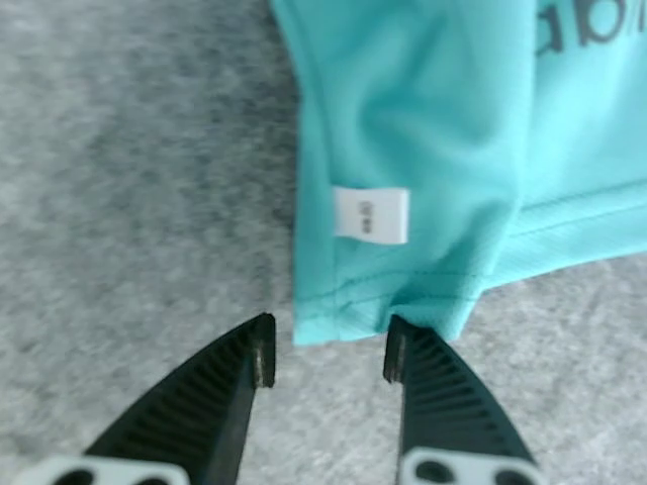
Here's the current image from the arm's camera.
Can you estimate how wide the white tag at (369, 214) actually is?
approximately 1.4cm
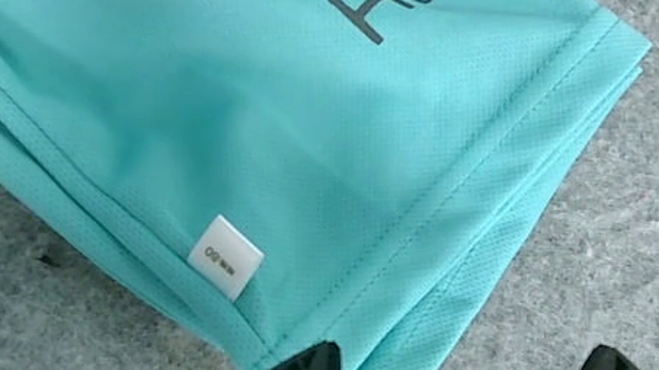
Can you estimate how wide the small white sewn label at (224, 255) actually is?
approximately 1.6cm
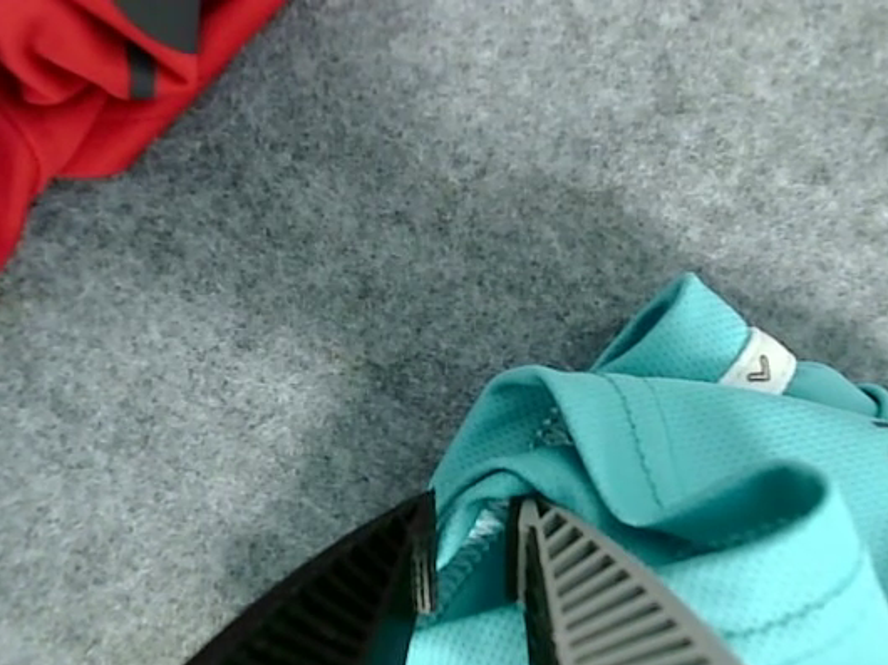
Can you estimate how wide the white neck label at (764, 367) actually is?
approximately 1.0cm
